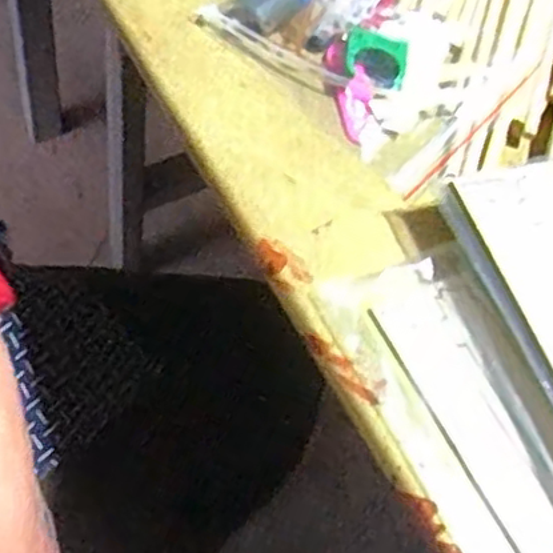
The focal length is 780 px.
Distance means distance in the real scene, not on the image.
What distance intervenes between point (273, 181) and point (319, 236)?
2.7cm

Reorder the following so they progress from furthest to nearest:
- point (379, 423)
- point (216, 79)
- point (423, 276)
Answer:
point (216, 79) > point (423, 276) > point (379, 423)

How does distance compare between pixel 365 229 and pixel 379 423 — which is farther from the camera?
pixel 365 229

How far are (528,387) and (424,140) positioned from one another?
0.101m

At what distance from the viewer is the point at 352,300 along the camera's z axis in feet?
0.860

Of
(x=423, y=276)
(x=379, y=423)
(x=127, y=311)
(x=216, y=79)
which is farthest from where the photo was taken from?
(x=127, y=311)

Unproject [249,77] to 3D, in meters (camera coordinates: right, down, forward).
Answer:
(-0.010, -0.079, 0.307)

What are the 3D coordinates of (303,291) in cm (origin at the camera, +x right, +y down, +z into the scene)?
(0.9, 0.5, 26.3)

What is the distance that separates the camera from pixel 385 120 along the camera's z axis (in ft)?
0.995

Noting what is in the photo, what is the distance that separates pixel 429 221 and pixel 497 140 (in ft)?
0.149

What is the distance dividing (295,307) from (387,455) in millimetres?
54

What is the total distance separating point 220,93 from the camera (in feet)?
0.978

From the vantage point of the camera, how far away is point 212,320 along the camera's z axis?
63.8 centimetres

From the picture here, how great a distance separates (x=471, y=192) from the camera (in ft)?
0.885

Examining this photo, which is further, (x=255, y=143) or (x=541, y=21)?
(x=541, y=21)

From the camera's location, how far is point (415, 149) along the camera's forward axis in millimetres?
299

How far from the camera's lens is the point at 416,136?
30.3 centimetres

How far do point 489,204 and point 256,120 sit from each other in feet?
0.293

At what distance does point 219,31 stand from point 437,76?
90mm

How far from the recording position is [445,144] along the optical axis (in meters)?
0.299

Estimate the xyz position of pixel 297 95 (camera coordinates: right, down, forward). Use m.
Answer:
(0.009, -0.072, 0.307)

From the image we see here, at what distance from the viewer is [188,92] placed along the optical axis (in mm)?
295

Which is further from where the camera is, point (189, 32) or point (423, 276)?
point (189, 32)
